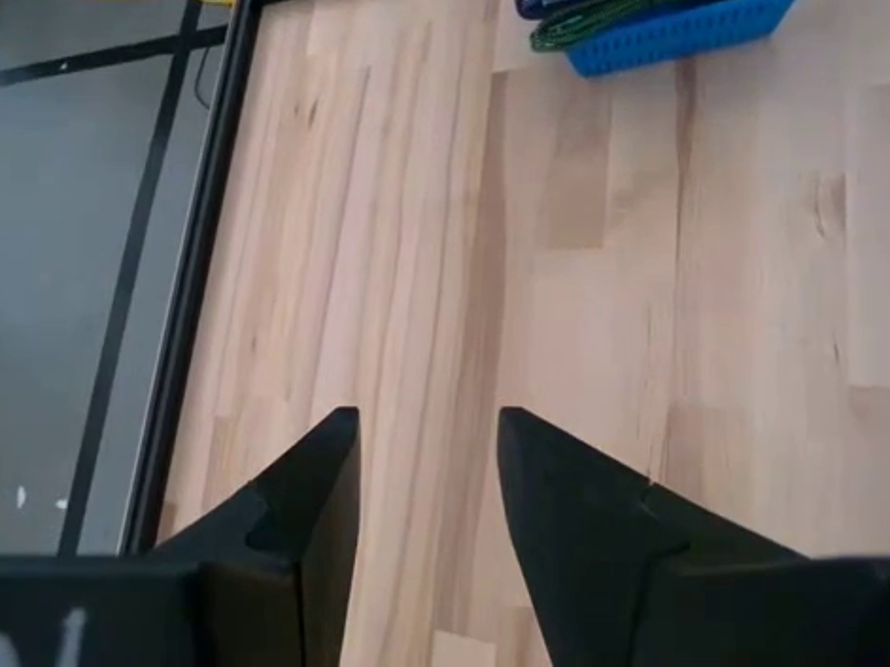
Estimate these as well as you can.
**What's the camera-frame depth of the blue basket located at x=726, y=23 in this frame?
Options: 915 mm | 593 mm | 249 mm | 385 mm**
385 mm

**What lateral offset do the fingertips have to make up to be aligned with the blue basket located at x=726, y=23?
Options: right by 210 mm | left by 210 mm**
right by 210 mm

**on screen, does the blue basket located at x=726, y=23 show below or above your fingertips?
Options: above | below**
above

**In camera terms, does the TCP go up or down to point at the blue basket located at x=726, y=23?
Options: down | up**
up

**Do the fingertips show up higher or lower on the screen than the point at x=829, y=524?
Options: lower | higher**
higher

